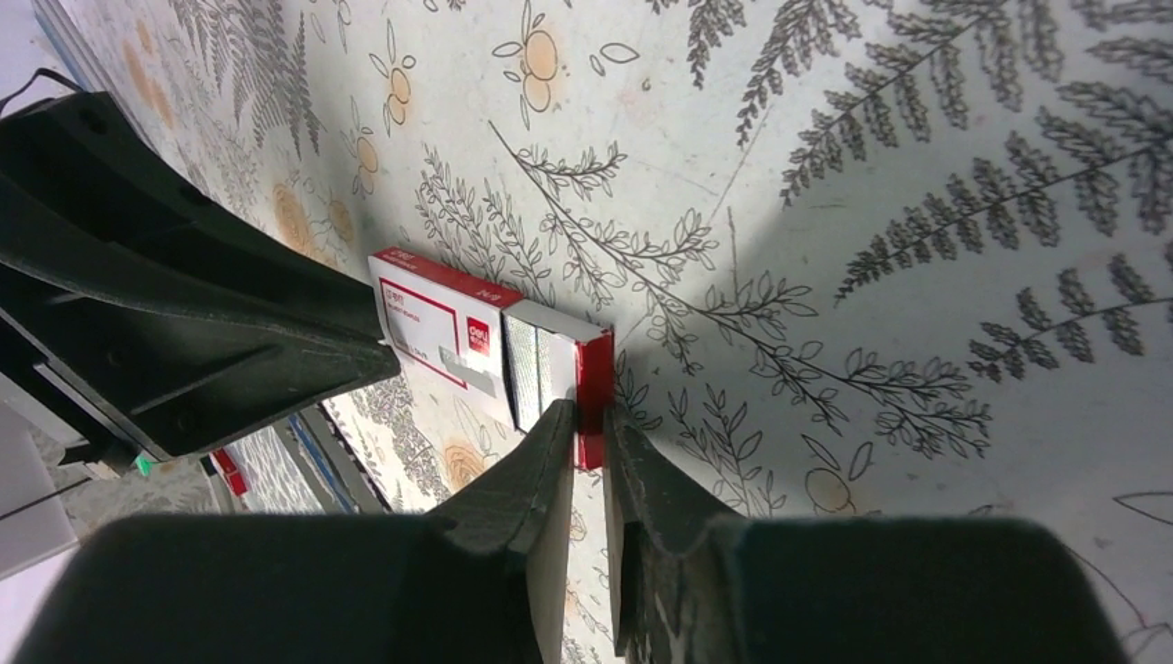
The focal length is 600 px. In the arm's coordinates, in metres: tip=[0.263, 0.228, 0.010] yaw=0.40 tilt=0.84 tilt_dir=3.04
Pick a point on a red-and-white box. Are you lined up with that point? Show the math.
Red-and-white box: pixel (450, 311)
Going straight down, the gripper lands at: (588, 412)
Gap right in the picture ≈ -0.050 m
Gap up in the picture ≈ 0.012 m
Picture right, in the arm's axes = (cos(yaw), sin(yaw)) = (cos(0.40), sin(0.40)) = (0.921, 0.389)
Picture up, in the arm's axes = (-sin(yaw), cos(yaw)) = (-0.389, 0.921)
Move = gap right * picture right + gap up * picture up = -0.050 * (0.921, 0.389) + 0.012 * (-0.389, 0.921) = (-0.051, -0.008) m
Goal = tip + move = (0.263, 0.228) + (-0.051, -0.008) = (0.212, 0.220) m
Distance to move = sqrt((-0.051)^2 + (-0.008)^2) = 0.052 m
Lined up (within 0.02 m)? 0.052 >= 0.02, so no
